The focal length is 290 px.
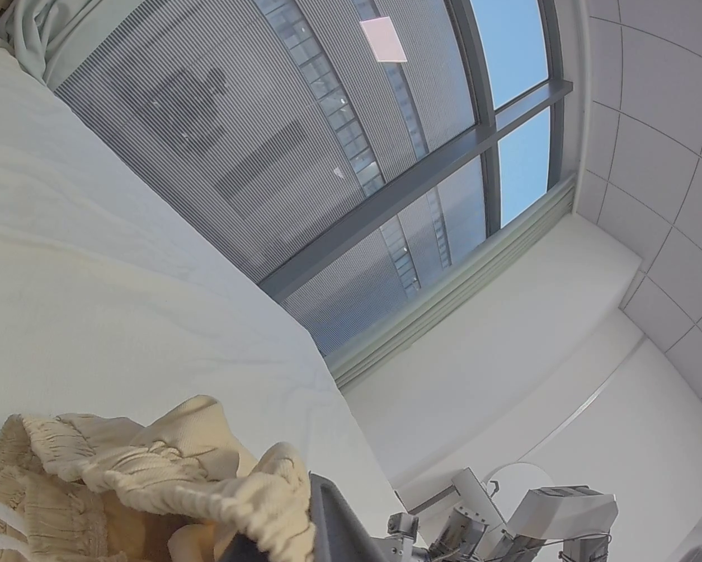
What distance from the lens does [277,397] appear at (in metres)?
0.652

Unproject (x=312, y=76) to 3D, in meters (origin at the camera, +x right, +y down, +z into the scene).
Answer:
(-0.121, -0.837, 1.075)

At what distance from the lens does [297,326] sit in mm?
1558

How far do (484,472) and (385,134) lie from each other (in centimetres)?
237.5

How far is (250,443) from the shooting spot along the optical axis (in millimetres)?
416

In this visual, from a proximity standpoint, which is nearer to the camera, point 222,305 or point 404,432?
point 222,305

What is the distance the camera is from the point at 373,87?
123.8cm

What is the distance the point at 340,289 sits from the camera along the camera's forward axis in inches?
68.18

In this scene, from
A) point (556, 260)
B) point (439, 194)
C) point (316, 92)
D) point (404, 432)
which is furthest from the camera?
point (556, 260)

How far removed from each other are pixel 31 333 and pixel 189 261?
1.894ft

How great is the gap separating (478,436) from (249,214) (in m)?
2.207

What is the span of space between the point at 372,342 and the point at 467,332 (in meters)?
0.826

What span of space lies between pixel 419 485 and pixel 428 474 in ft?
0.357

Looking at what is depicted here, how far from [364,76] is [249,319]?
1.143 meters

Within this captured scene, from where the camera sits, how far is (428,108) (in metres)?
1.448

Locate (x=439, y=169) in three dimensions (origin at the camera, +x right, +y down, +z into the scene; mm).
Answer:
(489, -606, 1563)

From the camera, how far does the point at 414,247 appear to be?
186.4 cm

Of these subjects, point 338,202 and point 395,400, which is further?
point 395,400

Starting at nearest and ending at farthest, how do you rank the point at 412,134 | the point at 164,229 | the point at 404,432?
the point at 164,229 → the point at 412,134 → the point at 404,432

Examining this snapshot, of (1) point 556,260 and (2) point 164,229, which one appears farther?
(1) point 556,260

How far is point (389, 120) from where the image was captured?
1.379 metres

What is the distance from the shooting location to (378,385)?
2.160 meters

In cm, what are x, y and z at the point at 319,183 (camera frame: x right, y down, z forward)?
(-14.3, -47.3, 139.0)
